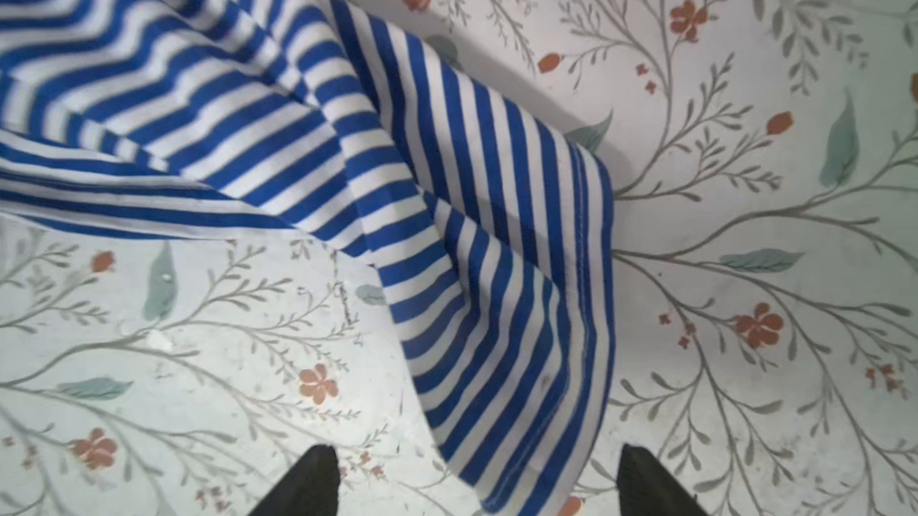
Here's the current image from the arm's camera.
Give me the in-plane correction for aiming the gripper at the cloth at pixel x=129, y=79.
Left 3.9 inches, up 2.9 inches
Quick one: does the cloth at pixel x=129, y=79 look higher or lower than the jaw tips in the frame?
Higher
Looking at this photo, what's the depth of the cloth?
4.6 inches
